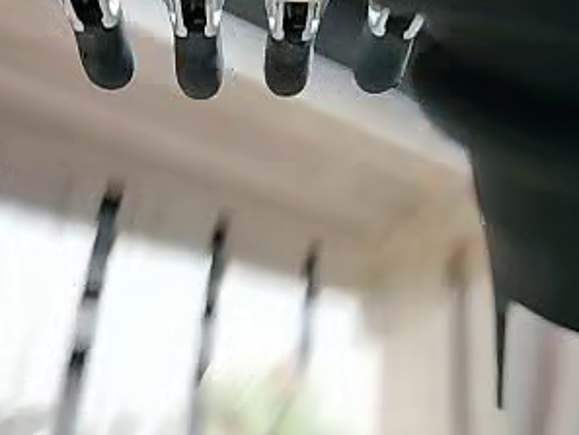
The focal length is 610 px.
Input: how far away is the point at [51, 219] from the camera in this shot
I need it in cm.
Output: Roughly 32.1 cm.
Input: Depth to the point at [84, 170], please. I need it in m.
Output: Roughly 0.339 m.
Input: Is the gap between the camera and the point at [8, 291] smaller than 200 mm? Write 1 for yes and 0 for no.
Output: 0
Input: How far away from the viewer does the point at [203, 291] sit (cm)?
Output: Roughly 36.3 cm.
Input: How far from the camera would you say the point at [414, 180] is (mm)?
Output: Roughly 357 mm.
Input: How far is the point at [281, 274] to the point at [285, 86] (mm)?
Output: Roughly 241 mm.
